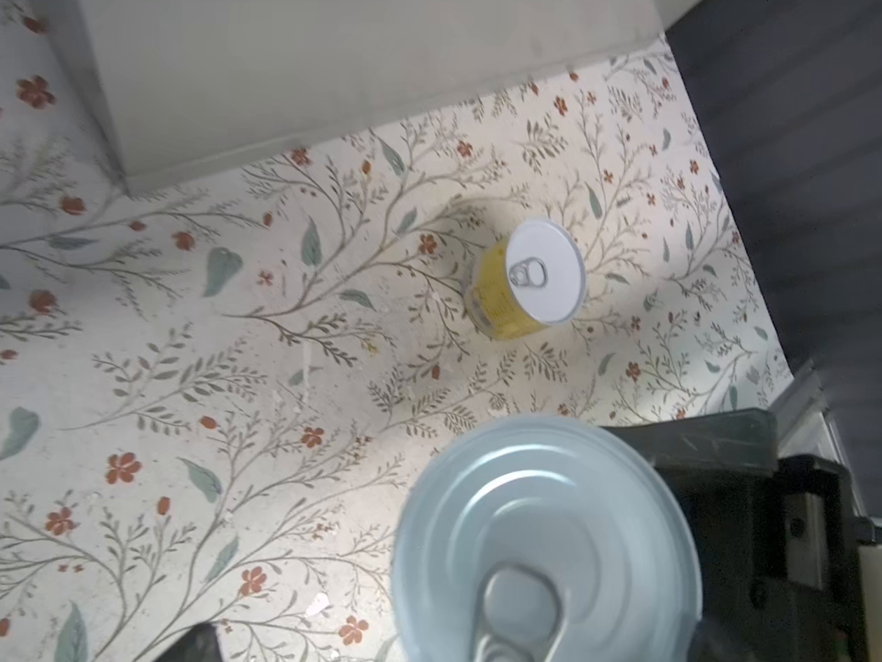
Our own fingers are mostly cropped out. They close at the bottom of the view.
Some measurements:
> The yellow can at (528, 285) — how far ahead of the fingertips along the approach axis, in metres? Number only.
0.267
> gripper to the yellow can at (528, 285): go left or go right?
right
